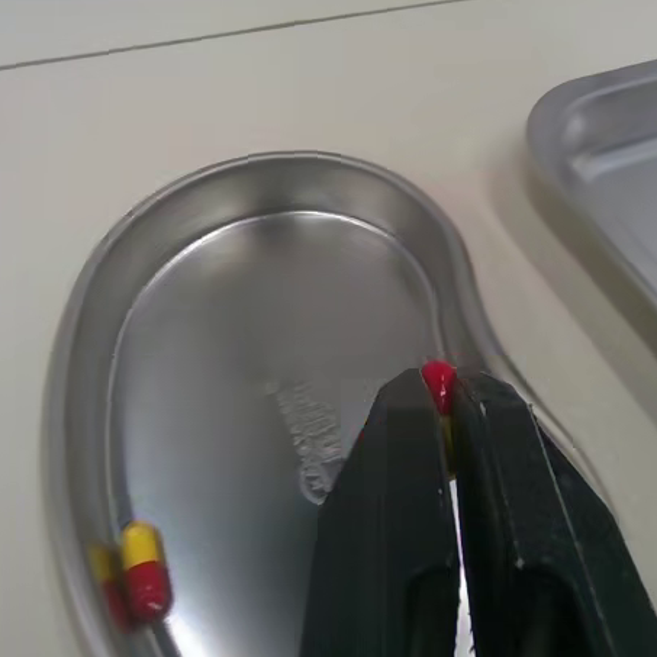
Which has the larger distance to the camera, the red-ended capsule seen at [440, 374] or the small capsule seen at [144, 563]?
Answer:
The small capsule
